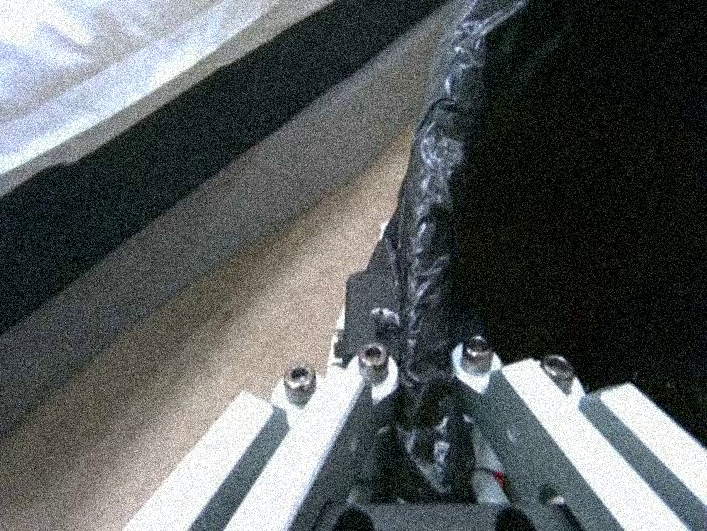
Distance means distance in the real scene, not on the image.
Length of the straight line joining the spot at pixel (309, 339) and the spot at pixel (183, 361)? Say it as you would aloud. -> Twenty-four centimetres.
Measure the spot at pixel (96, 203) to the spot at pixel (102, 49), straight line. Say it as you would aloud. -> Eighteen centimetres.
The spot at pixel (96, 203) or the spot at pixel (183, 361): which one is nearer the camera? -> The spot at pixel (96, 203).
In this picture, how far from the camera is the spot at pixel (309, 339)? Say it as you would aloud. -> Sixty-four centimetres.
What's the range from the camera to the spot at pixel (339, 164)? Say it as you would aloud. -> Ninety-one centimetres.
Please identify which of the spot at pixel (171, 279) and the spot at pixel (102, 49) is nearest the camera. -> The spot at pixel (102, 49).
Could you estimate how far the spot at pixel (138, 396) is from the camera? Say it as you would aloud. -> Sixty-four centimetres.
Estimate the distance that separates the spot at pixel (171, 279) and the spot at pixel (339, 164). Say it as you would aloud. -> Forty-four centimetres.
